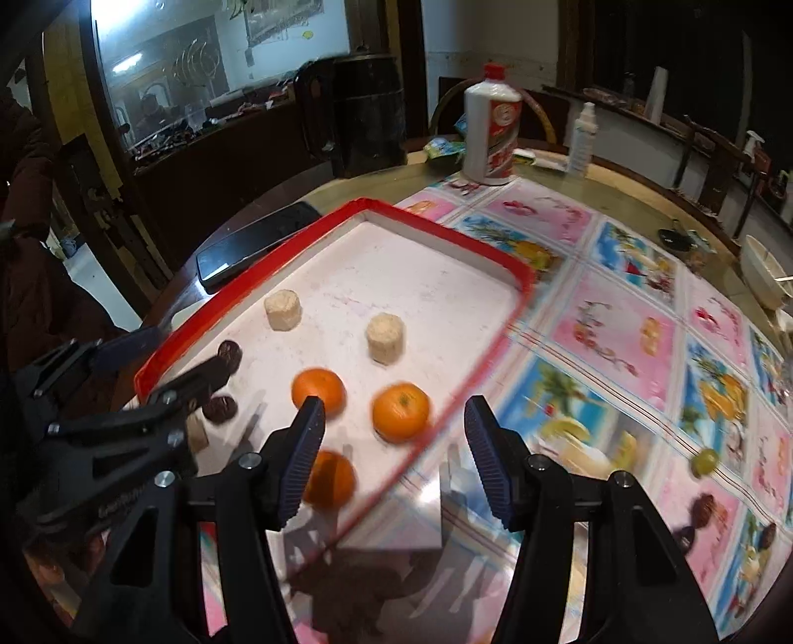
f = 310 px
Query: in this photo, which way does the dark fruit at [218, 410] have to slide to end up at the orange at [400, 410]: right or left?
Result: right
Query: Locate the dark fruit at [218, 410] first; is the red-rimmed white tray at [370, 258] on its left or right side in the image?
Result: right
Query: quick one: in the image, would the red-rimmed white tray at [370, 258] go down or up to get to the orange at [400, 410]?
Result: down
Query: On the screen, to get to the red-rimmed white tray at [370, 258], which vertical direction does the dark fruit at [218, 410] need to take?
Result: up
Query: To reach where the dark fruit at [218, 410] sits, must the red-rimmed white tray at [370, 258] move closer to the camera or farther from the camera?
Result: closer
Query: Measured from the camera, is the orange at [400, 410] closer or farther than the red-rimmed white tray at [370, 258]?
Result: closer
